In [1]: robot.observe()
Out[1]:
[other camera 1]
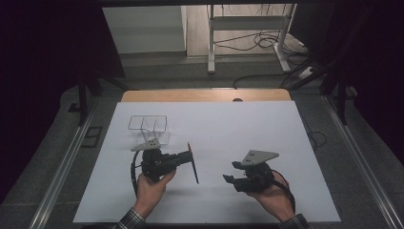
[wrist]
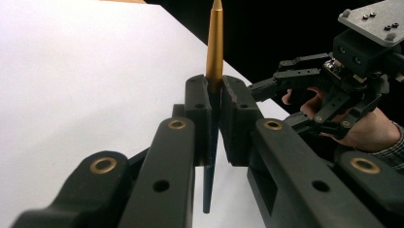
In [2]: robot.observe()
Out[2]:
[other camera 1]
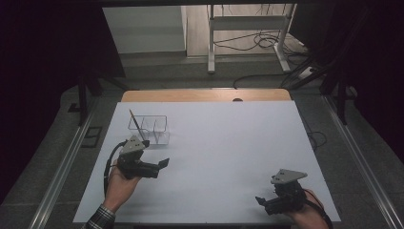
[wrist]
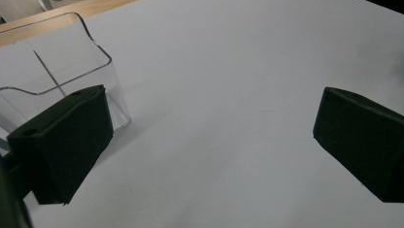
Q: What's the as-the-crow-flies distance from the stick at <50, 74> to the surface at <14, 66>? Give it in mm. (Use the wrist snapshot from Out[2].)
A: 26 millimeters
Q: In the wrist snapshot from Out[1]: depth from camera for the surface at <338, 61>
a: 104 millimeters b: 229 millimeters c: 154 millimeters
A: b: 229 millimeters
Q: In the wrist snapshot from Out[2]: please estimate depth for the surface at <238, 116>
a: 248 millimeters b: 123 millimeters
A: a: 248 millimeters
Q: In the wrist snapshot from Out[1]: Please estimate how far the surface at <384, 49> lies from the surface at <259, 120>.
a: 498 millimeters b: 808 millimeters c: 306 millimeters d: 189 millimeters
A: d: 189 millimeters
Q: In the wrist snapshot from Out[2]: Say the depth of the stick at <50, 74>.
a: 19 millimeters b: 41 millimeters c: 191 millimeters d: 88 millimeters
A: c: 191 millimeters
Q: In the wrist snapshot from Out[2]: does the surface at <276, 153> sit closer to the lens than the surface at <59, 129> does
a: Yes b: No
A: b: No
